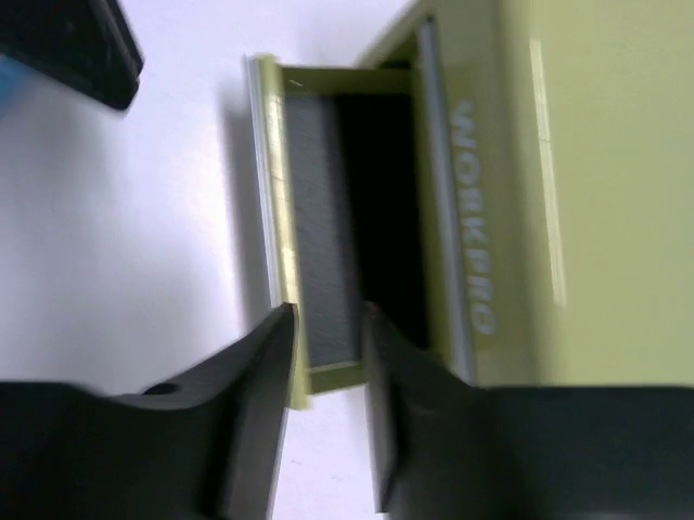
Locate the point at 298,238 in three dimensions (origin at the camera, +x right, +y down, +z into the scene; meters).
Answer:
(-0.042, -0.024, 0.364)

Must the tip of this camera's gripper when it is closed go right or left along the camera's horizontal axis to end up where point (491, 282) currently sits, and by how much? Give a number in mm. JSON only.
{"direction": "right", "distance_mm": 84}

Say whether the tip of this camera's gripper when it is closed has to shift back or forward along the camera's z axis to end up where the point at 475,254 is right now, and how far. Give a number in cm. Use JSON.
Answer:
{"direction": "forward", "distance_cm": 8.8}

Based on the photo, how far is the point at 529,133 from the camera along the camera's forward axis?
196 millimetres

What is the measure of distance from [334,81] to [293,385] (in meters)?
0.226

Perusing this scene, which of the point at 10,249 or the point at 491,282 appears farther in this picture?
the point at 10,249

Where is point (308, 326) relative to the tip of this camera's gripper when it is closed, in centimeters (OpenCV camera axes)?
(-2.7, 3.6, 22.1)

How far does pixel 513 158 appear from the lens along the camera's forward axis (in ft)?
0.661

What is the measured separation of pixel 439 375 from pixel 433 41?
225 millimetres

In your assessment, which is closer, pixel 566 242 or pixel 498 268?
pixel 566 242

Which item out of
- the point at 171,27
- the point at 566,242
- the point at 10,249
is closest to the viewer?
the point at 566,242

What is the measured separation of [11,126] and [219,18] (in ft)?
0.562

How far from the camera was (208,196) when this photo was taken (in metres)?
0.339

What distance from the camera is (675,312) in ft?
0.743

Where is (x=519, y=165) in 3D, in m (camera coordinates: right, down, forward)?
(0.082, -0.048, 0.200)

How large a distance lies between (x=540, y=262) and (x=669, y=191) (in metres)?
0.088

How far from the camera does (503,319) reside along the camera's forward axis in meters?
0.224

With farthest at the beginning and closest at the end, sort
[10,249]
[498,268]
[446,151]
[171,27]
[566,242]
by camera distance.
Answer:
1. [171,27]
2. [10,249]
3. [446,151]
4. [498,268]
5. [566,242]

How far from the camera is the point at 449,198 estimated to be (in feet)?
0.835

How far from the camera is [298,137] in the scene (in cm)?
36.1

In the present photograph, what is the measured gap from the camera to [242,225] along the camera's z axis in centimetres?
34.8

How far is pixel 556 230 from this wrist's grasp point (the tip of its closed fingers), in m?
0.123

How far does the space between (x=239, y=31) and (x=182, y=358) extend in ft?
0.876

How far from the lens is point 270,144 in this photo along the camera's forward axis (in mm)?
281

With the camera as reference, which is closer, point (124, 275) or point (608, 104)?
point (608, 104)

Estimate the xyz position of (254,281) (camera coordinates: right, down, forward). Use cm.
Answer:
(-7.7, 1.2, 35.3)

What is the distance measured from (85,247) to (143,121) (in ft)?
0.341
